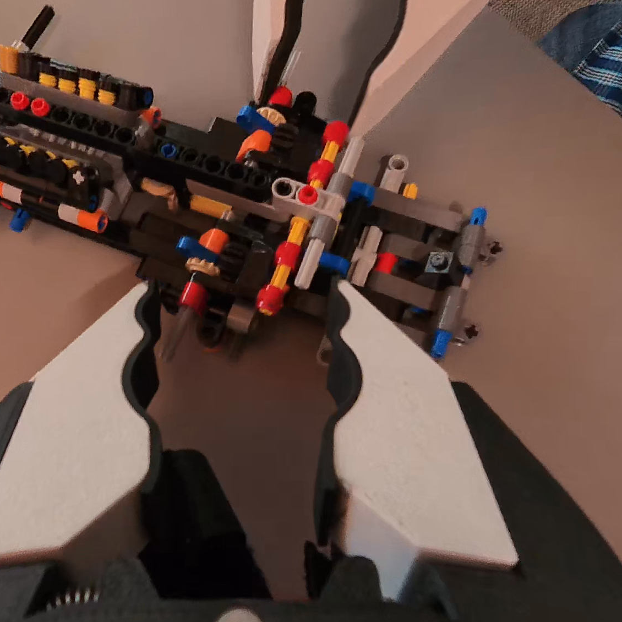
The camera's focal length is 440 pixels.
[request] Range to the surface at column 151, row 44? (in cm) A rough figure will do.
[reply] 19
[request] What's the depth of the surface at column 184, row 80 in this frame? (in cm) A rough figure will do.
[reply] 19
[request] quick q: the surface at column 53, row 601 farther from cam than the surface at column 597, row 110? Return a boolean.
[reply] False
